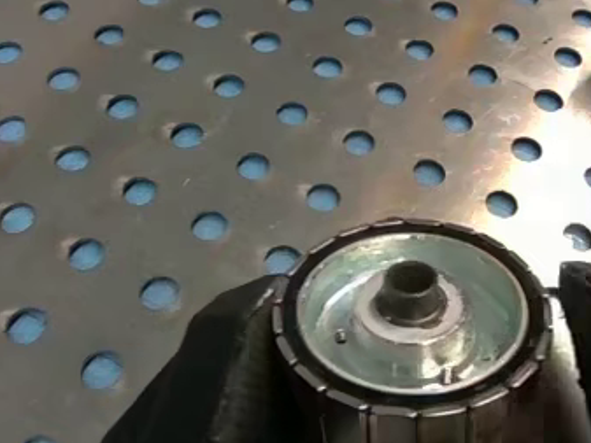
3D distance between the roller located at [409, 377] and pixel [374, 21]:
99 millimeters.
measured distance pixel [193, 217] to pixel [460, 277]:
52 millimeters.
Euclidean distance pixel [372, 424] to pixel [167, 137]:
78 millimeters.
